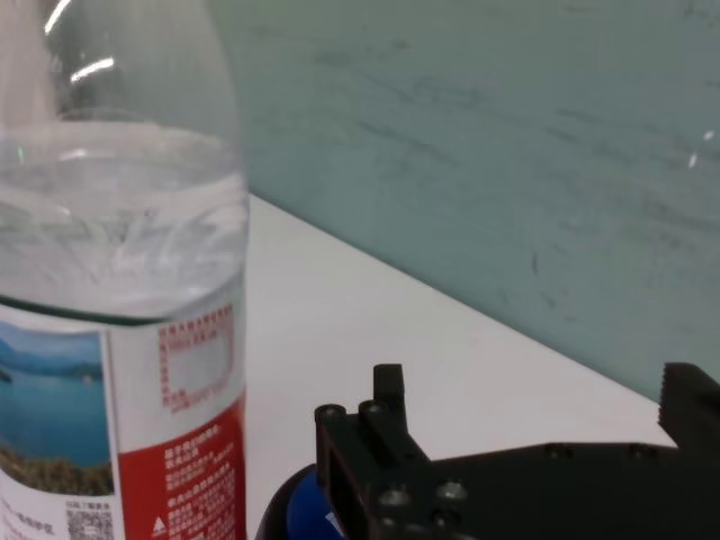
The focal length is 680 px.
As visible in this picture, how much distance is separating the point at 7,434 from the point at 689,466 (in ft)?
0.462

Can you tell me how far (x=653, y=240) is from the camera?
357mm

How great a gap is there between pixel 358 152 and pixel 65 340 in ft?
1.396

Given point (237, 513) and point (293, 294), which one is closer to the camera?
point (237, 513)

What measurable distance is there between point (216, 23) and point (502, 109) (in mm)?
400

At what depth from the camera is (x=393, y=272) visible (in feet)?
1.719

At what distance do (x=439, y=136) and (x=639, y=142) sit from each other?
0.150 m

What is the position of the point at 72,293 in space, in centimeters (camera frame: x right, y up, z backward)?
(-6.1, -0.3, -14.1)

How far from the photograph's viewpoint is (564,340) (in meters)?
0.415

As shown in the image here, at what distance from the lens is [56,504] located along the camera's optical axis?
0.517 feet

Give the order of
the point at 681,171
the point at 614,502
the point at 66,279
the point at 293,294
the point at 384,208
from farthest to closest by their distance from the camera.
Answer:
the point at 384,208
the point at 293,294
the point at 681,171
the point at 66,279
the point at 614,502

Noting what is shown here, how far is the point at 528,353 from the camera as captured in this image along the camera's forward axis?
0.415m

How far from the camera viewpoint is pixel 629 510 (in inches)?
4.01

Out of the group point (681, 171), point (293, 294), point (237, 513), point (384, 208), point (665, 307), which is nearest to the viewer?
point (237, 513)

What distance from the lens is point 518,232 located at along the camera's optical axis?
0.429 m

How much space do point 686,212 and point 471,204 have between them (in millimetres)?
148

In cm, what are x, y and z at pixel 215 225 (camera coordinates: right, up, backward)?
(-3.4, 1.2, -15.2)

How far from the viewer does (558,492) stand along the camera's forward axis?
0.351ft

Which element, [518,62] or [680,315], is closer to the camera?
[680,315]

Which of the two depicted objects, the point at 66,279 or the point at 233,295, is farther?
the point at 233,295

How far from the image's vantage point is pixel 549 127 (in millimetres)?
394

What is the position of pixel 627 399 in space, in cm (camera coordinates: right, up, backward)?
(14.0, -6.5, -37.2)
